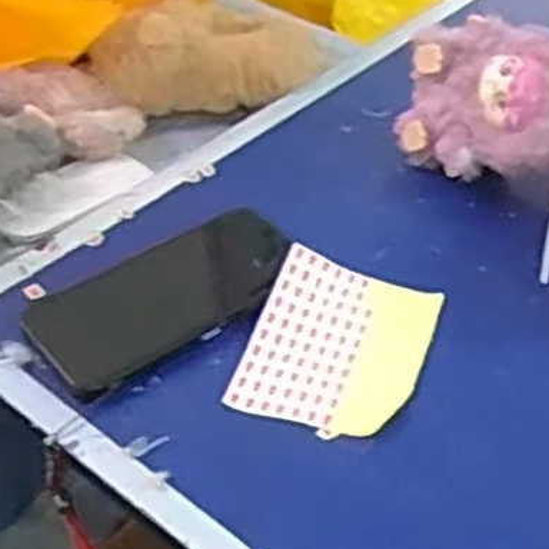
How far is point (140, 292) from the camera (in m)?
0.597
